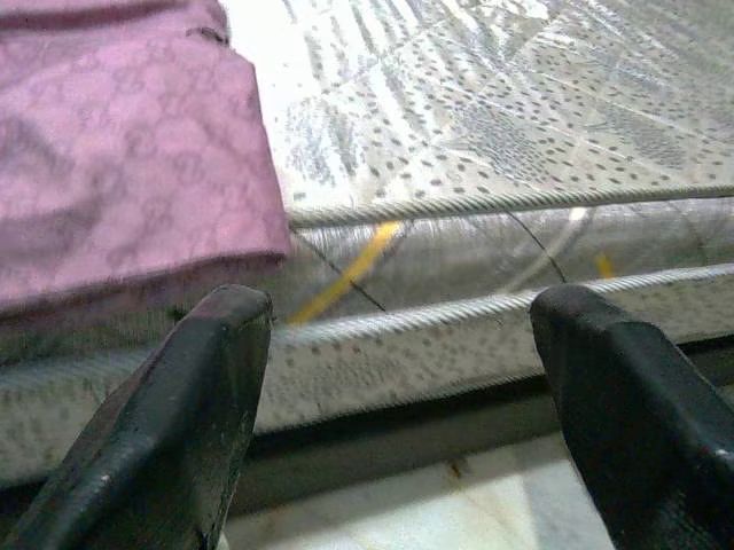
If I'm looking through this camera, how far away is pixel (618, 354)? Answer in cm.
around 6.9 cm

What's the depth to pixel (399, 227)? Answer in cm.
around 27.2 cm

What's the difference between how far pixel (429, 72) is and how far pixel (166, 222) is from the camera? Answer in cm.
around 21.3 cm

